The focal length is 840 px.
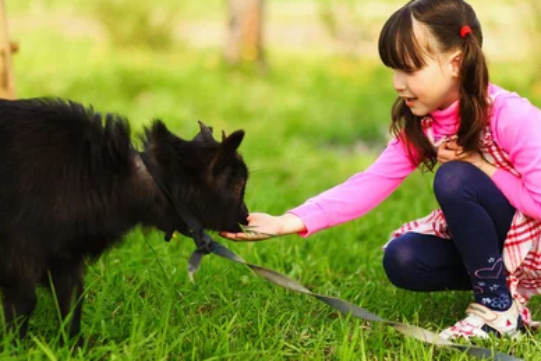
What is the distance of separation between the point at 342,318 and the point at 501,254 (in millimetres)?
642

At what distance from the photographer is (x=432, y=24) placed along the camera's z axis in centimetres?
287

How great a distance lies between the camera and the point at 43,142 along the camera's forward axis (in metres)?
2.53

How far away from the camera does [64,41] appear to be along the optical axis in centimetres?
1106

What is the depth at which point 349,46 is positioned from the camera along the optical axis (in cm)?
1047

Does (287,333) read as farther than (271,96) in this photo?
No

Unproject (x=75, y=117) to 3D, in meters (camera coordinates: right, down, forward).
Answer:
(-0.60, -0.19, 2.63)

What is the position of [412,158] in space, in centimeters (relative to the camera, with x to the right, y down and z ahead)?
(54, -9, 321)

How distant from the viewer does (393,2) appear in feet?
49.5

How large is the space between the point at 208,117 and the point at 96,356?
4968 mm

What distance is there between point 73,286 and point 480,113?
1501 millimetres

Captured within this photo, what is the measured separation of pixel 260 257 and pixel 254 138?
2.93 m

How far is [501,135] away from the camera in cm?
300

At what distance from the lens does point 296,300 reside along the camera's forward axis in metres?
3.30

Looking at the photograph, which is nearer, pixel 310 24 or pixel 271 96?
pixel 271 96

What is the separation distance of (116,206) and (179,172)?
0.75 ft

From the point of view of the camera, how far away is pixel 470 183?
3.04 metres

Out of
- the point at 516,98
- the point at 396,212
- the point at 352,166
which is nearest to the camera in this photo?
the point at 516,98

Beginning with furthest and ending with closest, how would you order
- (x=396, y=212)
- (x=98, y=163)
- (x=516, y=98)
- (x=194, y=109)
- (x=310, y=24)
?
(x=310, y=24)
(x=194, y=109)
(x=396, y=212)
(x=516, y=98)
(x=98, y=163)

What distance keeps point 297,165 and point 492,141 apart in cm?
314

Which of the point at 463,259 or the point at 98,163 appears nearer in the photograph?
the point at 98,163

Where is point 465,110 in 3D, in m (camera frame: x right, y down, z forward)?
(0.69, -0.25, 2.97)

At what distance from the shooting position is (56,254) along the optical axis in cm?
252
